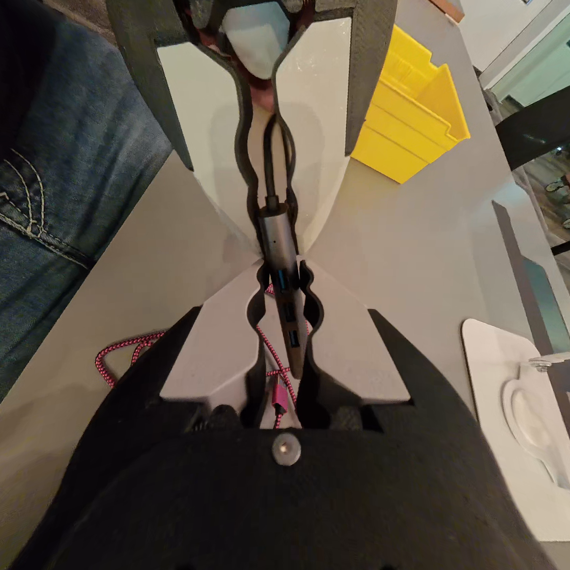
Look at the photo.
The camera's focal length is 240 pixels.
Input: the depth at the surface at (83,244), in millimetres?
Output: 224
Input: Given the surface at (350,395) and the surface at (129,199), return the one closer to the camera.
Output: surface at (350,395)
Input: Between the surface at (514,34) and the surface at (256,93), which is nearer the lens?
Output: surface at (256,93)
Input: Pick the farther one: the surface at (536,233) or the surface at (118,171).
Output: surface at (536,233)
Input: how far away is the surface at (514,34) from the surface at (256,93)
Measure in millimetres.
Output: 5812
